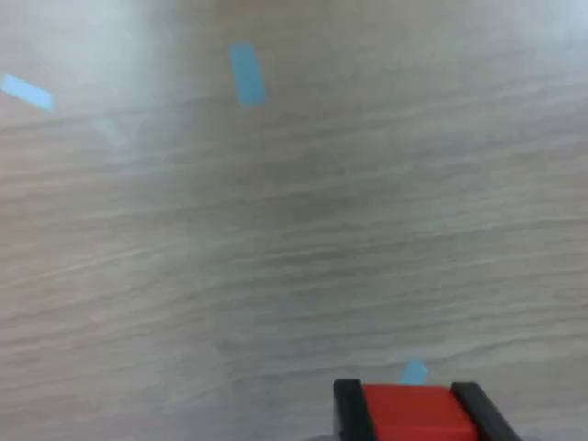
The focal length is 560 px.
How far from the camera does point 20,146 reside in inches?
9.59

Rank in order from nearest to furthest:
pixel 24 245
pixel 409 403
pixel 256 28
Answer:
pixel 409 403
pixel 256 28
pixel 24 245

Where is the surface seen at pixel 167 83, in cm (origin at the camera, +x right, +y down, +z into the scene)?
(-5.3, -5.9, 23.7)

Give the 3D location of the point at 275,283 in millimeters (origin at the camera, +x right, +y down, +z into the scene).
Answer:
(-8, 28, 254)

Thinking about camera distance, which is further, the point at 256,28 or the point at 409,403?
the point at 256,28

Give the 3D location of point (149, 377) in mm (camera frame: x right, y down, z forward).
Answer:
(-67, 72, 263)

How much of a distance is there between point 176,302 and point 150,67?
10.4cm

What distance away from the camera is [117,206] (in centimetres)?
24.8

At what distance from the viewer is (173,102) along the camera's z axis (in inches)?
9.40

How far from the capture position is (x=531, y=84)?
0.770 feet

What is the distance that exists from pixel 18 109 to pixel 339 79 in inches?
5.37

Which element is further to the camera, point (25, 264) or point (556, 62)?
point (25, 264)

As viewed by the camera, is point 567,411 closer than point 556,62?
No

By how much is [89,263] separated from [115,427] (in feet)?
0.27

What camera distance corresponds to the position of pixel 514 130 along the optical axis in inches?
9.39

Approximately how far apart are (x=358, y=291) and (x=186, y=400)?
9.6cm

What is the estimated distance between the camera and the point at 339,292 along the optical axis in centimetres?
25.4

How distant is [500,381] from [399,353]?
0.05 meters

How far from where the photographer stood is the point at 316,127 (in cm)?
24.0

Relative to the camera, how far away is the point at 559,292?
0.25m

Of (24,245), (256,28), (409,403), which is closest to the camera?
(409,403)

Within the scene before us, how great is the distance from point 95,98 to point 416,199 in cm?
14.4

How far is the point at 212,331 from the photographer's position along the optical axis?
259 millimetres
